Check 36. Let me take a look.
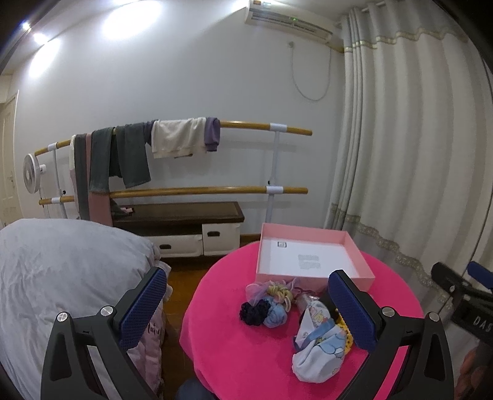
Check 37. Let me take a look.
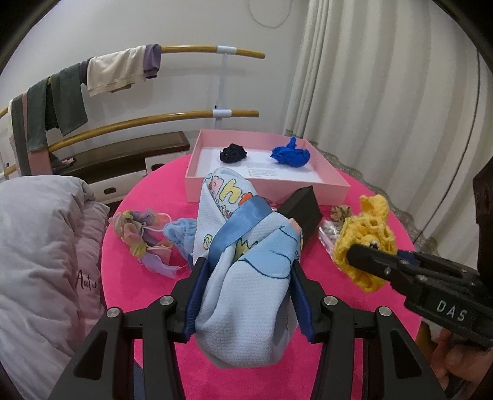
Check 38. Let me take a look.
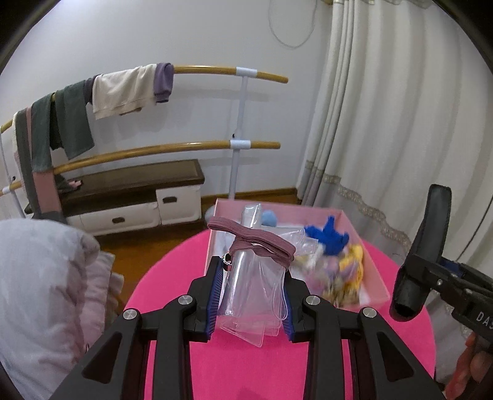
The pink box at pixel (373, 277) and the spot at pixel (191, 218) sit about 1.2 m from each other.
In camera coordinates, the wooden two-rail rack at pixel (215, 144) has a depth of 1.1 m.
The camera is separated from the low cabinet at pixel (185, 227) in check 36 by 1.7 m.
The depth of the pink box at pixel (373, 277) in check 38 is 0.3 m.
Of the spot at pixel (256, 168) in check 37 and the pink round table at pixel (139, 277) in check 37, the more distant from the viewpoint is the spot at pixel (256, 168) in check 37.
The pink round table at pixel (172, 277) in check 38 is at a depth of 0.3 m.
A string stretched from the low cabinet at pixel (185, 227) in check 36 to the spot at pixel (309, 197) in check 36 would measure 1.5 m.
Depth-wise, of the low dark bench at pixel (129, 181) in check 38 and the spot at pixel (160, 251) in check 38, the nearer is the low dark bench at pixel (129, 181) in check 38.
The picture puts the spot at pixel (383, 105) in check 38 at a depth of 0.8 m.
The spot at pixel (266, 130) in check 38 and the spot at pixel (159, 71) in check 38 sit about 1.0 m from each other.
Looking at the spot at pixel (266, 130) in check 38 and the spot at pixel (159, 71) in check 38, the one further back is the spot at pixel (266, 130) in check 38.
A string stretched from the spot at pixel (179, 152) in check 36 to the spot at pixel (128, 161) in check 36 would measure 0.5 m.
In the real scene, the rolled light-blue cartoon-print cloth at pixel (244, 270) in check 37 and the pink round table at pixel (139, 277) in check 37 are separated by 0.2 m, point to point.
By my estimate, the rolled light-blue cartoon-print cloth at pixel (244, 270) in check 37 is 0.1 m from the camera.
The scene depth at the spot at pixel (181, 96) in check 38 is 1.1 m.
